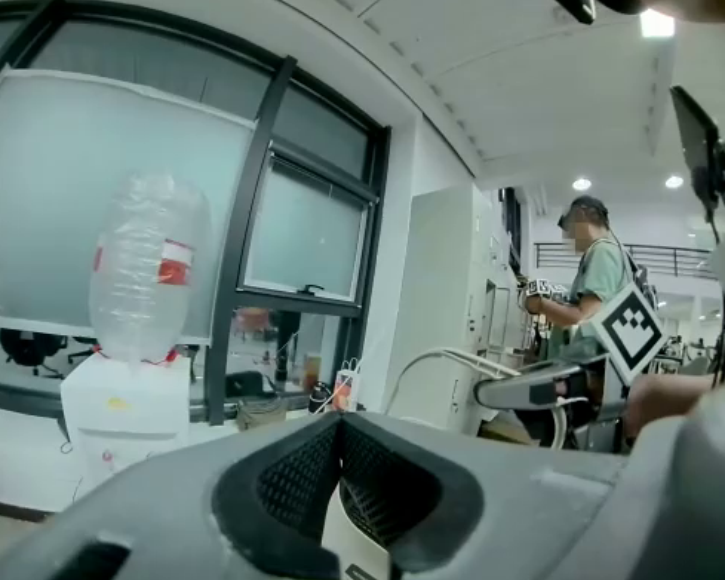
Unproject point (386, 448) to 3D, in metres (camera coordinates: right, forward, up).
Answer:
(0.009, 0.065, -0.053)

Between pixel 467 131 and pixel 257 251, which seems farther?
pixel 467 131

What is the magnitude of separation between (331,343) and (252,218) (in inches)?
42.09

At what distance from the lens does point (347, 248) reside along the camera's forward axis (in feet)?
5.130

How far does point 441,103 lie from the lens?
1655mm

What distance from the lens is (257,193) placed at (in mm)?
1035

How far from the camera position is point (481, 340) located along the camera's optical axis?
4.499 feet

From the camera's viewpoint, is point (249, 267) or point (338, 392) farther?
point (338, 392)

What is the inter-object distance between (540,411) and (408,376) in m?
1.173

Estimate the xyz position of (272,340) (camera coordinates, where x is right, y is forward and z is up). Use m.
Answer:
(-0.587, 1.361, -0.327)

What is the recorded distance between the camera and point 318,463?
7.1 centimetres

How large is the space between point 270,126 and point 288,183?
34.0 cm

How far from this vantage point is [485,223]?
1.291m

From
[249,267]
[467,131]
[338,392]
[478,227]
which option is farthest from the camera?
[467,131]

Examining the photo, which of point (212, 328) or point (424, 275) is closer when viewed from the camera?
point (212, 328)

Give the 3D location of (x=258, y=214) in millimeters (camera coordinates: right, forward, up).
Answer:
(-557, 1115, 419)

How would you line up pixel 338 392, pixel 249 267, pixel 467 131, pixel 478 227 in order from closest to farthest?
pixel 249 267
pixel 478 227
pixel 338 392
pixel 467 131

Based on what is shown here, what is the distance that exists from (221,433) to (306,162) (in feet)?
5.020

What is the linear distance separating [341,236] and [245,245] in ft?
2.253

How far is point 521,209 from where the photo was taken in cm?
582.3

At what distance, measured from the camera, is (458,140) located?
1937mm

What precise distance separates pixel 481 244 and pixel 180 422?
1517mm

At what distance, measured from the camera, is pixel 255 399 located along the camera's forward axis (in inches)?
48.81
